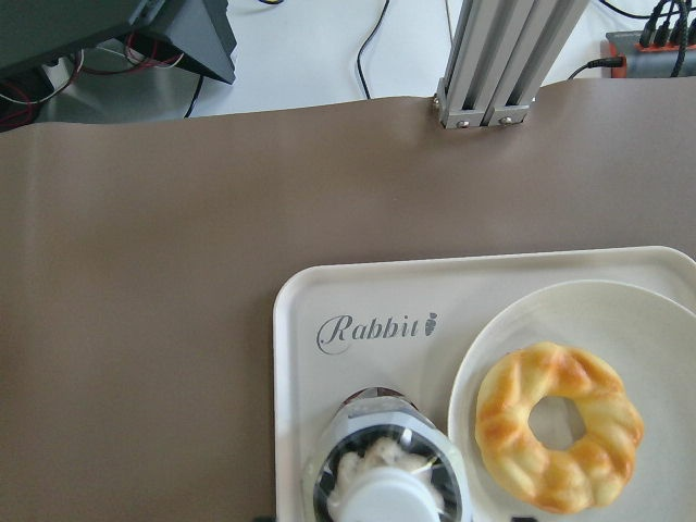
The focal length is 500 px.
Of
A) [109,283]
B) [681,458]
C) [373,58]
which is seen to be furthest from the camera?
[373,58]

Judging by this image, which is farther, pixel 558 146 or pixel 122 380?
pixel 558 146

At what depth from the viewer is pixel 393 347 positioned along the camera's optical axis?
356mm

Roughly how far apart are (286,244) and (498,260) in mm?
156

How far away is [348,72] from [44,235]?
0.33 metres

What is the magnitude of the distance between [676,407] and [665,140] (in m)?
0.20

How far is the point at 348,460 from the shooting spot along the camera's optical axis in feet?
0.70

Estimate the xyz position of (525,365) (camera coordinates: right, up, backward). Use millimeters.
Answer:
(113, -68, -323)

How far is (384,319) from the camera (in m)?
0.36

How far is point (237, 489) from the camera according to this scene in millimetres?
340

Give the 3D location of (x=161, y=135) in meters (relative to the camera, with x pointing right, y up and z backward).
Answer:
(-0.151, 0.100, -0.404)

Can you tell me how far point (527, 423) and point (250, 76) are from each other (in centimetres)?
42.6

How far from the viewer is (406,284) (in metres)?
0.36

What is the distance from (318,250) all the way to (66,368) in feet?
0.66

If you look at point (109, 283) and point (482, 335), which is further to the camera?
point (109, 283)

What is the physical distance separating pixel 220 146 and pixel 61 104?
0.25 metres

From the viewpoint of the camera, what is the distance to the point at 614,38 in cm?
50.7

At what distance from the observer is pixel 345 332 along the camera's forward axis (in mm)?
360

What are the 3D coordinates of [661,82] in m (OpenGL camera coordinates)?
(0.246, 0.140, -0.395)

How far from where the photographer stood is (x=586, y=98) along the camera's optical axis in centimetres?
39.4

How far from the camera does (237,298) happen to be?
0.37 meters

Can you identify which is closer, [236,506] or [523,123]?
[236,506]

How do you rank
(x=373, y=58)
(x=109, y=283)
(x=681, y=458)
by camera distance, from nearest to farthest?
(x=681, y=458) < (x=109, y=283) < (x=373, y=58)
